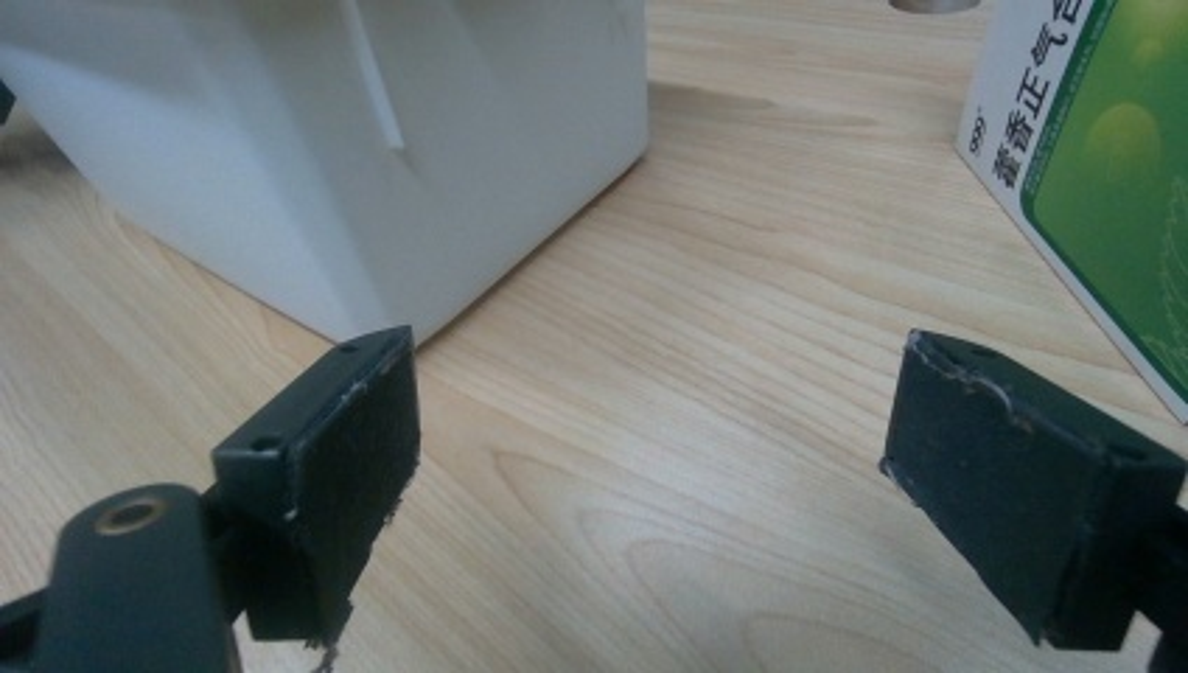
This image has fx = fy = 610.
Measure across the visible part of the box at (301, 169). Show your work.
Physical size ≈ 23.0 cm
Edges: (79, 169), (623, 169)
Size in the image = 623 − 79 = 544 px
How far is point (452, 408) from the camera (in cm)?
18.1
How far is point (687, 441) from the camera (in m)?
0.16
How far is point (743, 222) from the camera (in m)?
0.23
